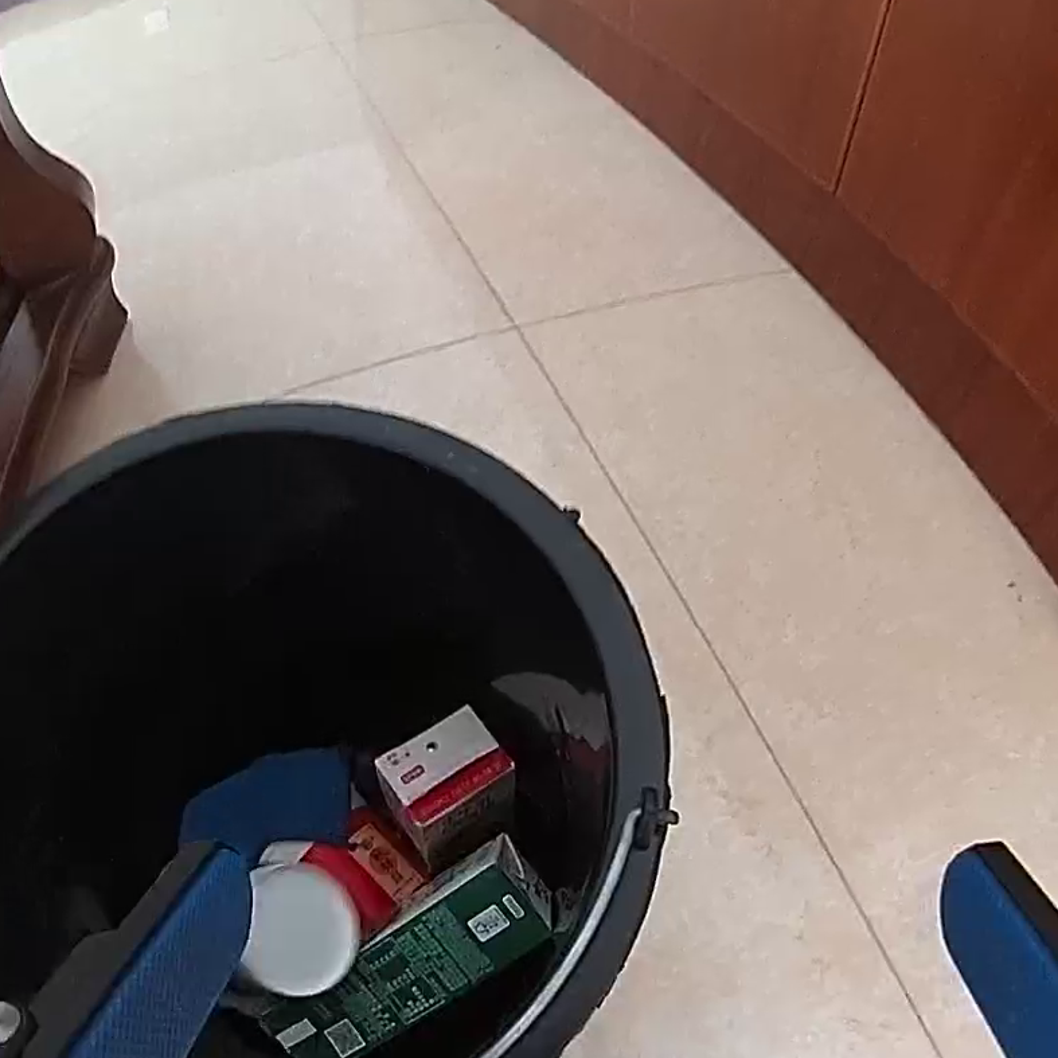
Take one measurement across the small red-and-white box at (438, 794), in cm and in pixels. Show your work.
Real size: about 5.4 cm
Opposite edges: (398, 821), (505, 750)
Size in pixels = sqrt((505 - 398)^2 + (821 - 750)^2) = 128 px
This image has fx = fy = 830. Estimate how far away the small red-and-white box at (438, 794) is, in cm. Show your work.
Depth = focal length * real size / size in pixels = 830 * 5.4 / 128 = 35.0 cm
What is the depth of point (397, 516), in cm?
28.6
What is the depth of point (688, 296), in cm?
68.7
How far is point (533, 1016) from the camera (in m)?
0.172
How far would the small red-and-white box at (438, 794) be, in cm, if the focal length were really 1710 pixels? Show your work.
Depth = focal length * real size / size in pixels = 1710 * 5.4 / 128 = 72.1 cm
